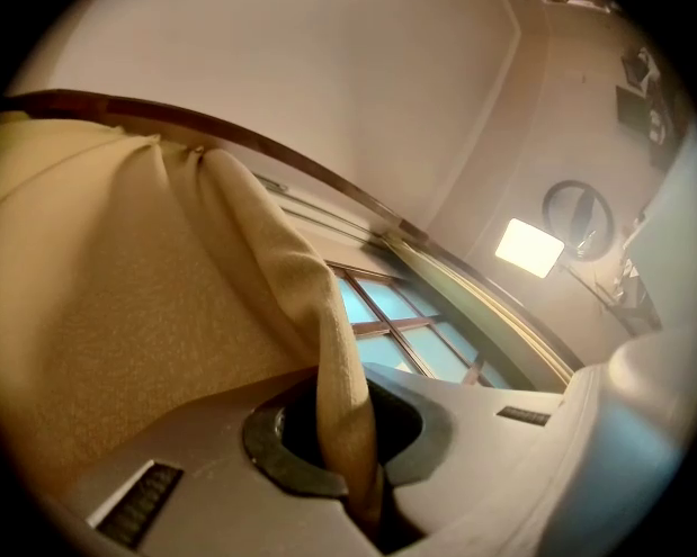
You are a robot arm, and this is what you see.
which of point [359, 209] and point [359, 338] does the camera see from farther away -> point [359, 209]
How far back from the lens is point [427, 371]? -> 38 cm
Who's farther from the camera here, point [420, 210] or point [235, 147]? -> point [420, 210]
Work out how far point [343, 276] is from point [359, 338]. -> 29 cm
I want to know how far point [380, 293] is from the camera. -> 66 cm
